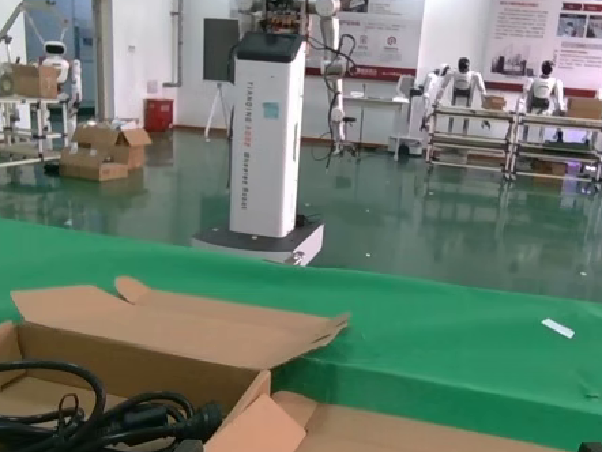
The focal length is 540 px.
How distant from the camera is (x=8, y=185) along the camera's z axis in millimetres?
4551

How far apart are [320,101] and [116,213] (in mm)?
3208

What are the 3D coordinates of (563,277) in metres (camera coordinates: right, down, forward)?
(1.576, 0.307, 3.070)

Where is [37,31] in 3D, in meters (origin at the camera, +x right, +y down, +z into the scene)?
(-2.585, -1.914, 5.500)

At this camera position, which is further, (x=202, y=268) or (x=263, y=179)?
(x=263, y=179)

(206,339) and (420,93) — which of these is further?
(420,93)

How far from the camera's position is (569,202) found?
15.977ft

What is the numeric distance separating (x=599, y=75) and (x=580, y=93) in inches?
10.73

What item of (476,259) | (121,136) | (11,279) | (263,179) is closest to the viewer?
(11,279)

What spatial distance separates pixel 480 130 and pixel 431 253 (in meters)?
3.106

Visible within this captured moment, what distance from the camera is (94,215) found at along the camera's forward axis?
3.913 m

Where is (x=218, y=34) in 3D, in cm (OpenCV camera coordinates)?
(-98.6, -231.8, 659.6)

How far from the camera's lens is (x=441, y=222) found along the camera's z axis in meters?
4.067

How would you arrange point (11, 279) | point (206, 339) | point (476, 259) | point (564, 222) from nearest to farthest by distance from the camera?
point (206, 339) → point (11, 279) → point (476, 259) → point (564, 222)

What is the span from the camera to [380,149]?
260.66 inches

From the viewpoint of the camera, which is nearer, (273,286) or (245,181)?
(273,286)

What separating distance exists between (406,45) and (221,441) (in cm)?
653.4

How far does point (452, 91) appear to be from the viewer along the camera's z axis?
603.3 centimetres

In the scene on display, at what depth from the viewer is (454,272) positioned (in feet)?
10.169

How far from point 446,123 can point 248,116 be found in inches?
159.07

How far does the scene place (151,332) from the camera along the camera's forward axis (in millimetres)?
535

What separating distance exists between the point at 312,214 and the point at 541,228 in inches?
71.07

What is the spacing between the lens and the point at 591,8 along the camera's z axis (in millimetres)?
5666
